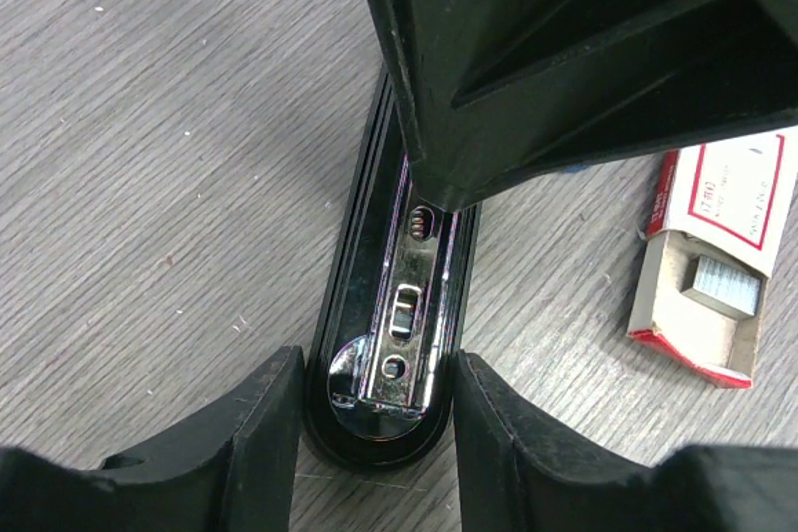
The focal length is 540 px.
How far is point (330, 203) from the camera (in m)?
0.17
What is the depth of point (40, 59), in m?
0.17
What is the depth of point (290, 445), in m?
0.13
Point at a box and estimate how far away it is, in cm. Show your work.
Position in the image: (722, 200)
Edges: (647, 230), (775, 258)
Apparent span = √((775 - 647)² + (258 - 230)²) = 131 px
Real span ≈ 3.9 cm
Depth = focal length × real span / apparent span = 540 × 3.9 / 131 = 16.1 cm
